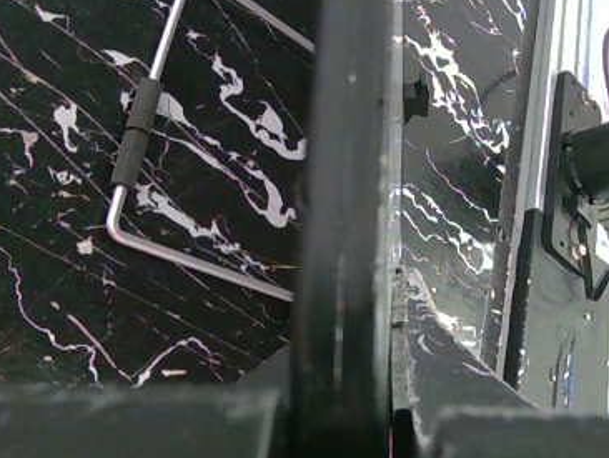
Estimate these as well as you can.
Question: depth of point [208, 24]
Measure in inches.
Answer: 13.5 inches

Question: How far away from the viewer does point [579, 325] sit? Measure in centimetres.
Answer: 50.4 centimetres

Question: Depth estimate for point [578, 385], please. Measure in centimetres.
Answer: 48.3 centimetres

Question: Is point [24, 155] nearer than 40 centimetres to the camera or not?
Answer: yes

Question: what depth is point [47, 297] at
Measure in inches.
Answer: 10.5 inches

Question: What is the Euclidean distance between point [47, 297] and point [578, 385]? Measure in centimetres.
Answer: 39.0 centimetres

